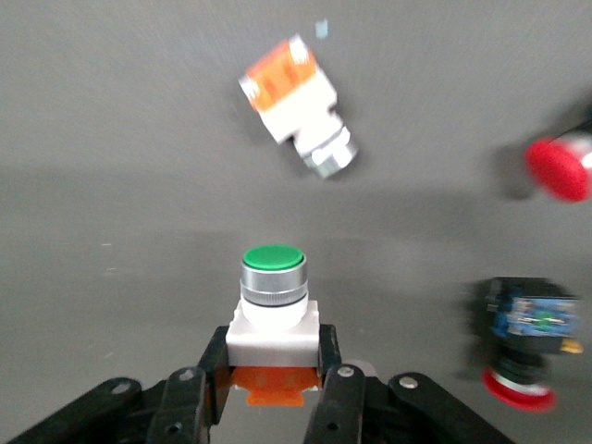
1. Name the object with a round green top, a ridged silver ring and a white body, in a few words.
A green push button
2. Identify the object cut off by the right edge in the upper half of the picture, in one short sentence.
It is a push button with a red cap.
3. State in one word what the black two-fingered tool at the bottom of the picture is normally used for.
Gripping
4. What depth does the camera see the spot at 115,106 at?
About 20.3cm
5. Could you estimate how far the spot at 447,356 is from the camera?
About 24.7cm
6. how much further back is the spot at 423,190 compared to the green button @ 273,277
About 7.6cm
